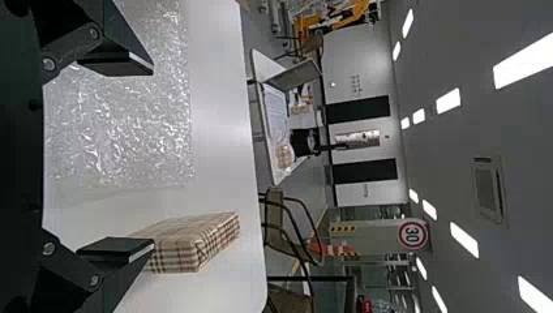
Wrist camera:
**Question:** Measure the straight-line distance from pixel (x=388, y=142) to pixel (x=450, y=91). Give it in feet.
**Answer:** 14.4

**Question:** Measure the straight-line distance from pixel (x=235, y=127) to pixel (x=513, y=65). Give it in feet.
**Answer:** 11.2

**Question:** Measure the straight-line distance from pixel (x=514, y=86) to pixel (x=406, y=241). Give it in feet.
**Answer:** 9.0

**Question:** Could you estimate how far pixel (x=514, y=86) is from the camera? Give it in feet.
**Answer:** 9.8

**Question:** Is pixel (x=388, y=142) further away from the camera than pixel (x=513, y=65)? True or false?
**Answer:** true

